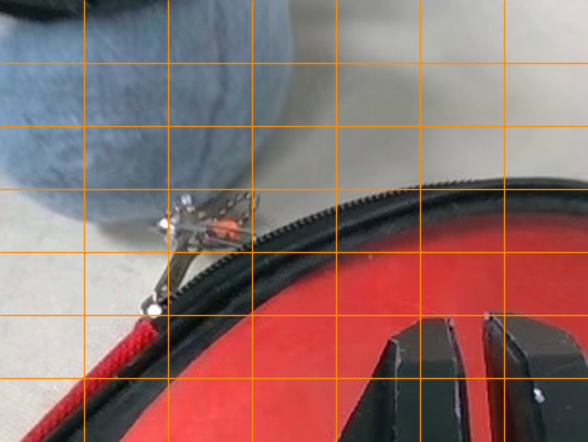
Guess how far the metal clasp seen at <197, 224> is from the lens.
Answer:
Roughly 196 mm
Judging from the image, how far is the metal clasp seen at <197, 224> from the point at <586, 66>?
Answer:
Roughly 120 mm
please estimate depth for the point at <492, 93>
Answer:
Roughly 218 mm
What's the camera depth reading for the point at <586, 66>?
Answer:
Roughly 216 mm
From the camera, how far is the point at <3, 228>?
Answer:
Roughly 218 mm
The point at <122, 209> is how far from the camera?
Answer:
Roughly 190 mm
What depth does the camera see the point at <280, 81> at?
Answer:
Roughly 193 mm
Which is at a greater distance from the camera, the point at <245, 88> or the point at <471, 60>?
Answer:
The point at <471, 60>
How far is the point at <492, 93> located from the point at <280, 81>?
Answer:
Roughly 65 mm
